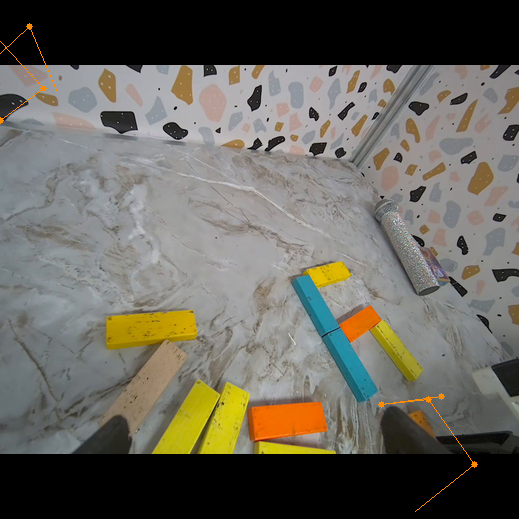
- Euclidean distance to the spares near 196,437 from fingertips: 15.8cm
